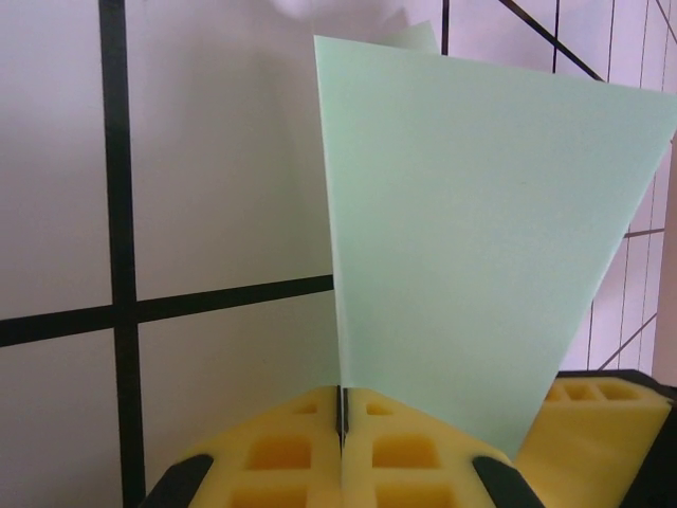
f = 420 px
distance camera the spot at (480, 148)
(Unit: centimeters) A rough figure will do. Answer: 7
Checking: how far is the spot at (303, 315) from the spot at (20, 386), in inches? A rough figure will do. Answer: 2
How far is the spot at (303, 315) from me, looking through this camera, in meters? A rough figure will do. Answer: 0.10
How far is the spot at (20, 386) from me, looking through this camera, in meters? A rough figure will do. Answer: 0.06
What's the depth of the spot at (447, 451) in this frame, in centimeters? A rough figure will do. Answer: 7
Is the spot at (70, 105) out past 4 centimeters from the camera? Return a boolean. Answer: True
